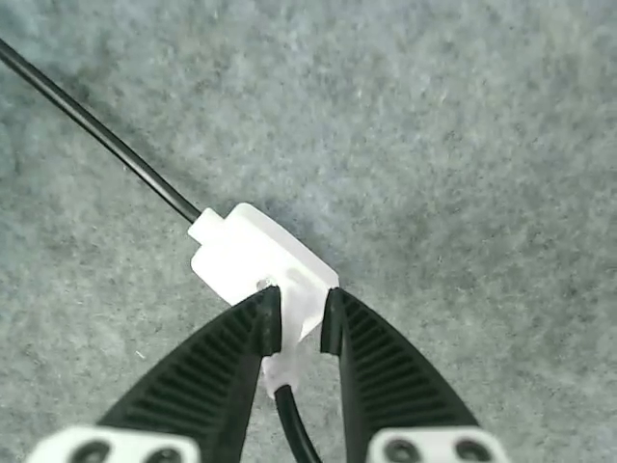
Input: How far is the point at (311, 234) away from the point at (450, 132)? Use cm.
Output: 6.3 cm or so.
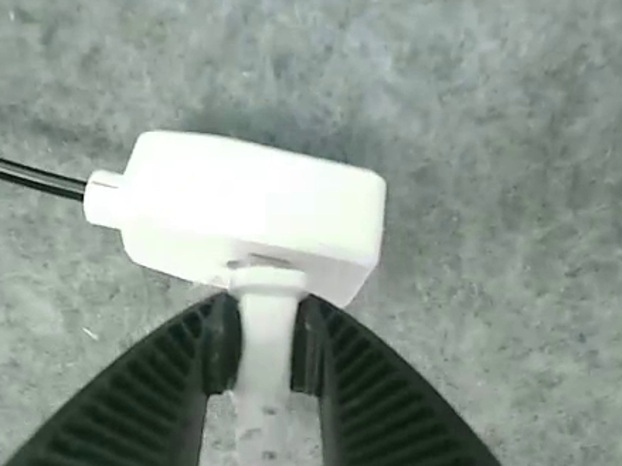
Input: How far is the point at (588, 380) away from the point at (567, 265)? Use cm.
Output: 3.7 cm or so.
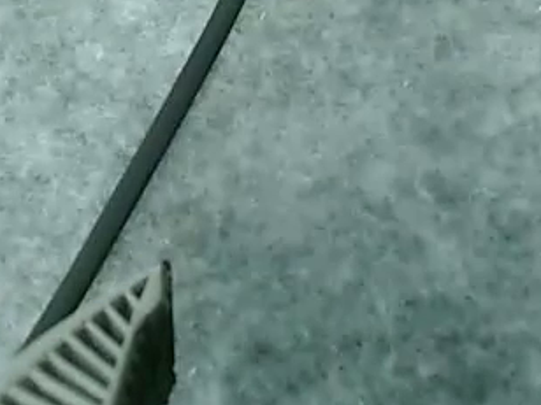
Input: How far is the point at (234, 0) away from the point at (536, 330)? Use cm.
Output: 8.8 cm or so.
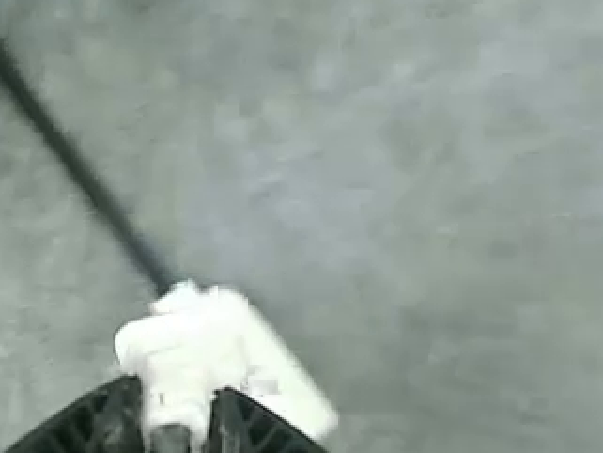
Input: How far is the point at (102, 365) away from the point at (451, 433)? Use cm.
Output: 11.2 cm or so.
